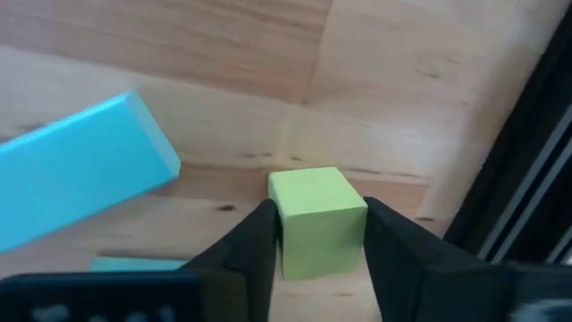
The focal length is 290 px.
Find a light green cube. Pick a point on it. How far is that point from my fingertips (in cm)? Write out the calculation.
Where the fingertips would meet: at (320, 211), depth ~ 10.9 cm
Light green cube: at (318, 219), depth ~ 9.4 cm
Ahead = object depth - fingertip depth = 9.4 - 10.9 = -1.5 cm
Right of the fingertips ~ -0.2 cm
Down from the fingertips ~ 0.0 cm
Total distance = sqrt(ahead**2 + right**2 + down**2) = sqrt((-1.5)**2 + (-0.2)**2 + 0.0**2) = 1.5 cm
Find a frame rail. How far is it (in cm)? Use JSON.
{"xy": [528, 170], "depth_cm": 13.1}
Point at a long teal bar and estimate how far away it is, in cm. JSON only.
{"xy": [80, 170], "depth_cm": 8.6}
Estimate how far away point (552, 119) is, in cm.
12.5
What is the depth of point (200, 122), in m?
0.11
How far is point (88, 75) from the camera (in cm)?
9.1
